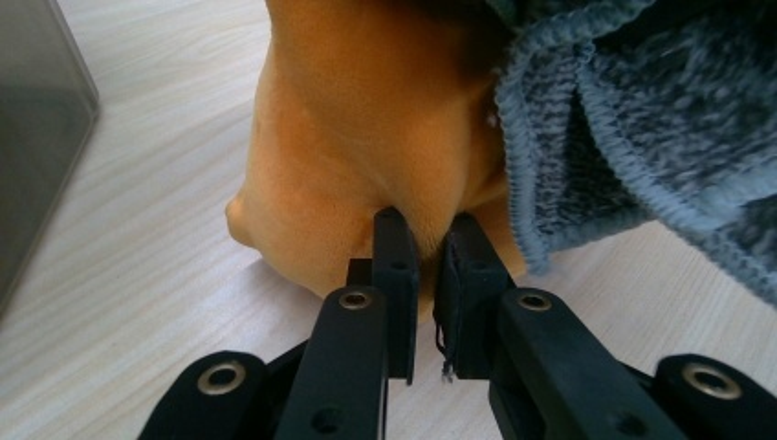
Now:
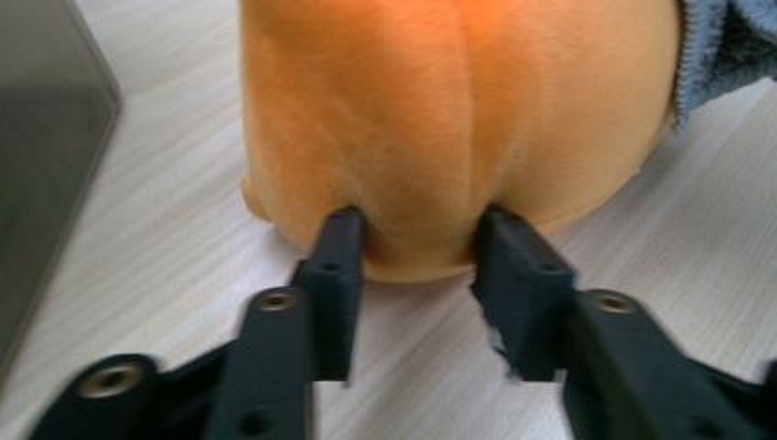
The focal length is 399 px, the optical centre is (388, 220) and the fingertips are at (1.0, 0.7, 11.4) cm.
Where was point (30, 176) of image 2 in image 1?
[4, 182]
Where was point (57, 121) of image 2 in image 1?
[34, 128]
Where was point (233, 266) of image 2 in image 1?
[205, 282]
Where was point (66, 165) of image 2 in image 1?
[41, 170]
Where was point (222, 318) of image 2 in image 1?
[192, 331]
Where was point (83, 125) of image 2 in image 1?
[59, 130]
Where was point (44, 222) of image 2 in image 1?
[15, 229]
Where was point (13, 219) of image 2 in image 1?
out of view
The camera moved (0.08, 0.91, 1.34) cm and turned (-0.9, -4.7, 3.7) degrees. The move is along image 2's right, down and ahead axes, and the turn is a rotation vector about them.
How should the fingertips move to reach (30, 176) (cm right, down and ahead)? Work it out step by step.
Same point in image 1: (4, 182)
Lens distortion: small
Corrected for the turn = (4, 182) rotated by (0.9, 4.7, -3.7) degrees = (61, 201)
Parallax in x = 61 - 30 = 31 px
Pixels from centre = 61 - 388 = -327 px
Depth = (focal length * move right - pixels from centre * move ahead) / parallax = (399 * 0.08 - (-327) * 1.34) / 31 = (31.92 - (-438.18)) / 31 = 470.1 / 31 = 15.2 cm
Right of the camera ≈ -13.8 cm
Down from the camera ≈ -1.7 cm
From the fingertips = (right, down, depth) - fingertips = (-13.8, -1.7, 15.2) - (1.0, 0.7, 11.4) = (-14.8, -2.4, 3.8) cm
Between the fingers? no
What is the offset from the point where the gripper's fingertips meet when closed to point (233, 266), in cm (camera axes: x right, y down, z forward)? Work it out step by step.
Same point in image 1: (205, 282)
Lens distortion: small
Corrected for the turn = (205, 282) rotated by (0.9, 4.7, -3.7) degrees = (248, 284)
Parallax in y = 284 - 266 = 18 px
Pixels from centre = 284 - 220 = 64 px
Depth = (focal length * move down - pixels from centre * move ahead) / parallax = (399 * 0.91 - 64 * 1.34) / 18 = (363.09 - 85.76) / 18 = 277.33 / 18 = 15.4 cm
Right of the camera = (x - centre x) * depth / focal length = (233 - 388) * 15.4 / 399 = -6.0 cm
Down from the camera = (y - centre y) * depth / focal length = (266 - 220) * 15.4 / 399 = 1.8 cm
From the fingertips = (right, down, depth) - fingertips = (-6.0, 1.8, 15.4) - (1.0, 0.7, 11.4) = (-7.0, 1.1, 4.0) cm
Between the fingers? no
